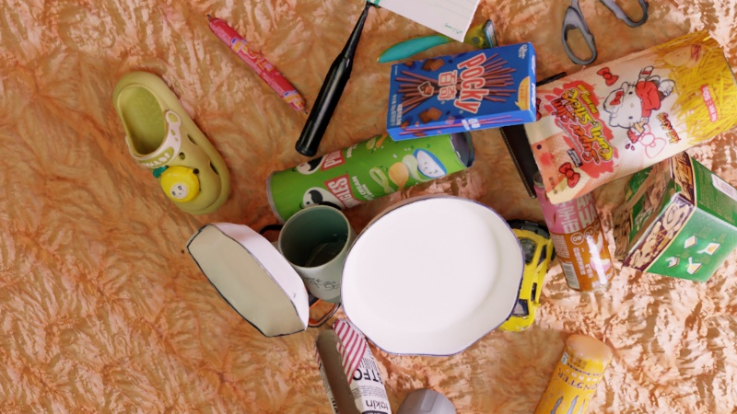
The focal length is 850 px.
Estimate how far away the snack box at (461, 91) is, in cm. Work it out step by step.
Edges: (387, 104), (535, 82)
Actual span across the view ≈ 15.8 cm
Span in pixels = √((535 - 387)² + (104 - 82)²) = 150 px
Distance from the camera = focal length × actual span / span in pixels = 850 × 15.8 / 150 = 89.5 cm
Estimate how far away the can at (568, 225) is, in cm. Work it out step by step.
Edges: (538, 173), (578, 290)
Actual span across the view ≈ 13.8 cm
Span in pixels = √((578 - 538)² + (290 - 173)²) = 124 px
Distance from the camera = focal length × actual span / span in pixels = 850 × 13.8 / 124 = 94.6 cm
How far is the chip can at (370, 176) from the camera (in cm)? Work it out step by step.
Edges: (269, 203), (471, 136)
Actual span across the view ≈ 24.3 cm
Span in pixels = √((471 - 269)² + (203 - 136)²) = 213 px
Distance from the camera = focal length × actual span / span in pixels = 850 × 24.3 / 213 = 97.0 cm
